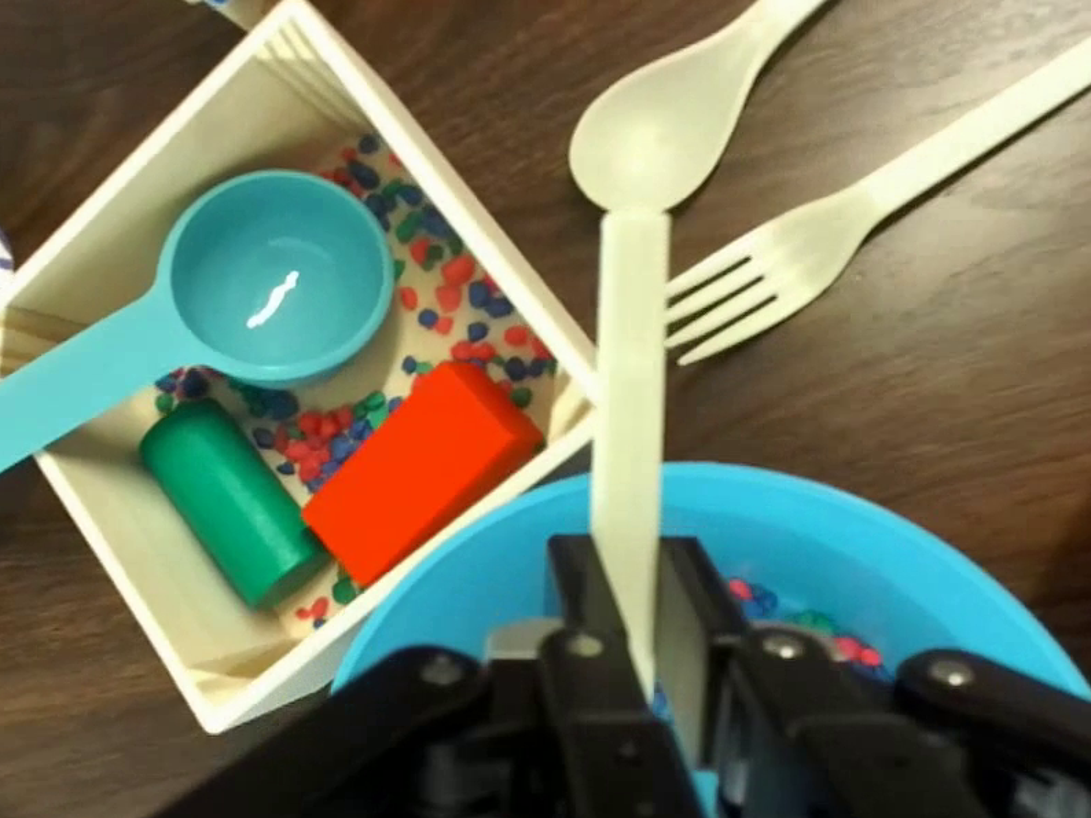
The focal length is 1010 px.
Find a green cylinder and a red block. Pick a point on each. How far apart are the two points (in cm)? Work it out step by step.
Green cylinder: pixel (230, 502), depth ≈ 28.8 cm
Red block: pixel (426, 468), depth ≈ 26.2 cm
Gap in the image plane ≈ 5.7 cm
Depth gap = 28.8 − 26.2 = 2.6 cm
Straight-line distance = √(gap in the image plane² + depth gap²) = √(5.7² + 2.6²) = 6.3 cm
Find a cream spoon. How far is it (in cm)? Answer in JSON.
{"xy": [632, 370], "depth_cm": 16.3}
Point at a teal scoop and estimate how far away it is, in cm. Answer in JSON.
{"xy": [282, 275], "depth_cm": 28.2}
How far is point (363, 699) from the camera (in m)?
0.115
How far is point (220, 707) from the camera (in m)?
0.252
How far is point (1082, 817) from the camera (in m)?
0.104
